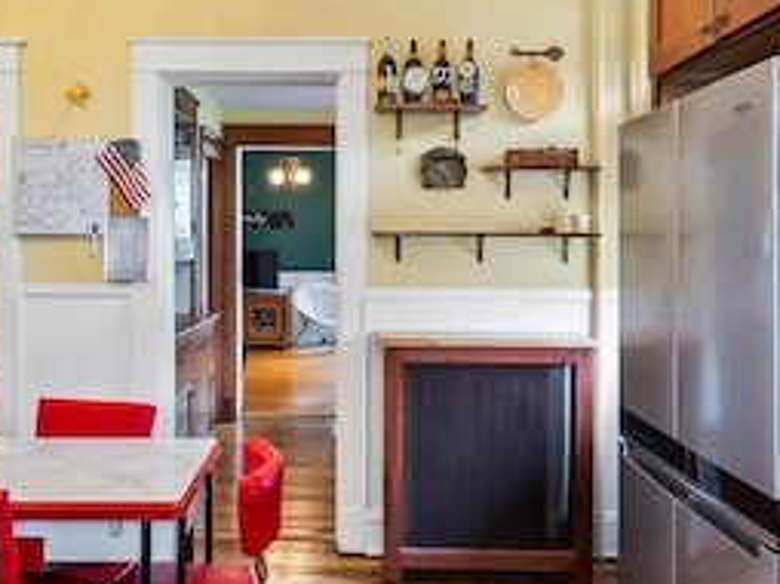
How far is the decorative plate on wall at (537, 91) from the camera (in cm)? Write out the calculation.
Endpoints: (533, 58), (533, 124)
Physical span: about 28.5 cm
Span in the image = 124 - 58 = 66 px
Focal length: about 910 px
Depth = focal length * physical span / span in the image = 910 * 28.5 / 66 = 393.0 cm
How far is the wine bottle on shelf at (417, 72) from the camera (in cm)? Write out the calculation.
Endpoints: (416, 40), (415, 104)
Physical span: about 27.9 cm
Span in the image = sqrt((416 - 415)^2 + (104 - 40)^2) = 64 px
Depth = focal length * physical span / span in the image = 910 * 27.9 / 64 = 396.7 cm
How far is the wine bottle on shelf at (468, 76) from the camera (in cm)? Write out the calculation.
Endpoints: (468, 39), (468, 105)
Physical span: about 28.2 cm
Span in the image = 105 - 39 = 66 px
Depth = focal length * physical span / span in the image = 910 * 28.2 / 66 = 388.8 cm
